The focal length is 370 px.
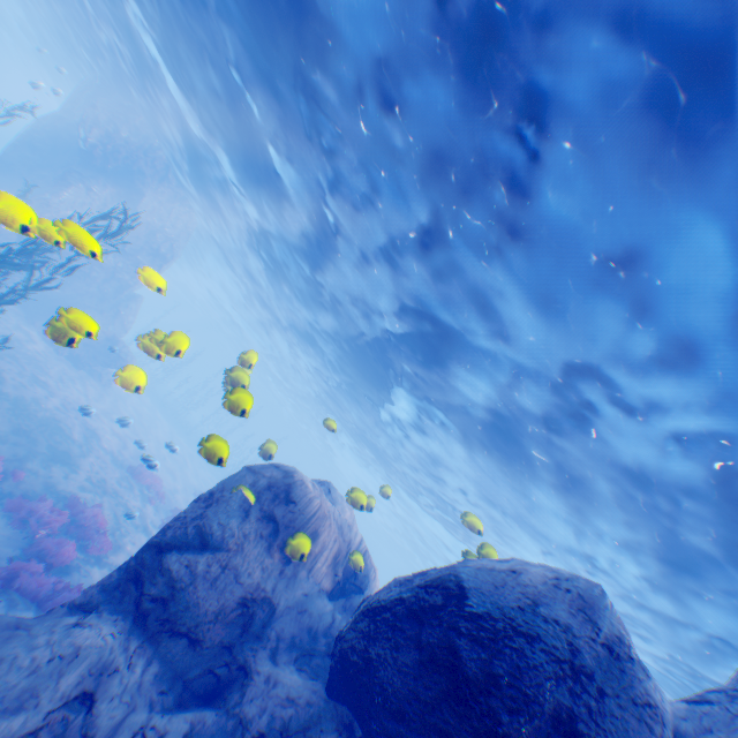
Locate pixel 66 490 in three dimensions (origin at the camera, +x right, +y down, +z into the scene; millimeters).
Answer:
(-11305, 4544, 13781)

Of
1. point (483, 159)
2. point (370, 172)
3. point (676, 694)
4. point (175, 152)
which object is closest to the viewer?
point (483, 159)

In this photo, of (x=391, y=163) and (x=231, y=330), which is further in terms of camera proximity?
(x=231, y=330)

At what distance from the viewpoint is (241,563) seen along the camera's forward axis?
697cm

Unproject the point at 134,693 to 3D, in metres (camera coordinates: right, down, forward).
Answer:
(-3.57, 4.94, 5.62)

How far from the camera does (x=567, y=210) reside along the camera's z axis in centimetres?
664

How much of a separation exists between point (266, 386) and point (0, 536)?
199ft

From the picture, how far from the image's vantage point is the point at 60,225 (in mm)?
4977

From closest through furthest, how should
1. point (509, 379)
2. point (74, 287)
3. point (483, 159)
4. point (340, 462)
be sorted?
point (483, 159) < point (509, 379) < point (74, 287) < point (340, 462)

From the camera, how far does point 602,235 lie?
21.2 feet

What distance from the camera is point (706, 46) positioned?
4.28m

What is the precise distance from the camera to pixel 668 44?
4.49 m

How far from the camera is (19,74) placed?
63.2m

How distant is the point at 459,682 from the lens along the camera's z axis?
458cm

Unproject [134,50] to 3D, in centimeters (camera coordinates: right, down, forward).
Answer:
(-1111, -1509, 1747)

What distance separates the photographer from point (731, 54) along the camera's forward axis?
4176mm

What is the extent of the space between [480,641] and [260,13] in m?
14.2

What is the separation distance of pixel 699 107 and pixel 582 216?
2.01 meters

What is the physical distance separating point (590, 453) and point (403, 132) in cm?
965

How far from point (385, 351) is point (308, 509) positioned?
32.2 ft

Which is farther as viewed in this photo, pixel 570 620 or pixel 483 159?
pixel 483 159

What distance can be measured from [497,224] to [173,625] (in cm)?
983

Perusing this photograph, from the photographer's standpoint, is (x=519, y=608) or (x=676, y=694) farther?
(x=676, y=694)
